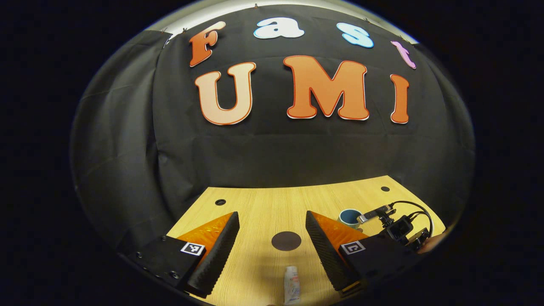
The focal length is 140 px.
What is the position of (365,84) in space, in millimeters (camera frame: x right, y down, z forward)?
(409, -354, 405)

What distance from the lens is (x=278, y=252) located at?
290 millimetres

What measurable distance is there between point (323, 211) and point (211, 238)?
0.442 meters

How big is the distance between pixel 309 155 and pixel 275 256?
44.2 centimetres

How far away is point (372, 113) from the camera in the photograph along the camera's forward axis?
452 mm

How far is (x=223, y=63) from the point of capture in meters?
0.441

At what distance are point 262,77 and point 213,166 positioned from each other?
0.491 meters

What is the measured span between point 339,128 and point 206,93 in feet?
1.942

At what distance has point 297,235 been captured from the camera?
1.133 feet

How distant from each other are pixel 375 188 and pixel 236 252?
608 mm

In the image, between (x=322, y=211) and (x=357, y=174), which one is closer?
(x=322, y=211)

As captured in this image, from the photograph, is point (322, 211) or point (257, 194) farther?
point (257, 194)

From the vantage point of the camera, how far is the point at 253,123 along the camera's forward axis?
0.521m

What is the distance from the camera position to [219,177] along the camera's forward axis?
62.4cm

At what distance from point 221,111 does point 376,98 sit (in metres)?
0.696

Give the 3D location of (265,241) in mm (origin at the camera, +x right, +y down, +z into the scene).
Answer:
(-19, 295, 337)

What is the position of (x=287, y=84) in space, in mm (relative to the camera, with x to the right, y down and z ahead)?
(62, -311, 454)

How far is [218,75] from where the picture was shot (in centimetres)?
46.0

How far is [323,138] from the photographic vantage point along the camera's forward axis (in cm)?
51.9

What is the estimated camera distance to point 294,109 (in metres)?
0.480
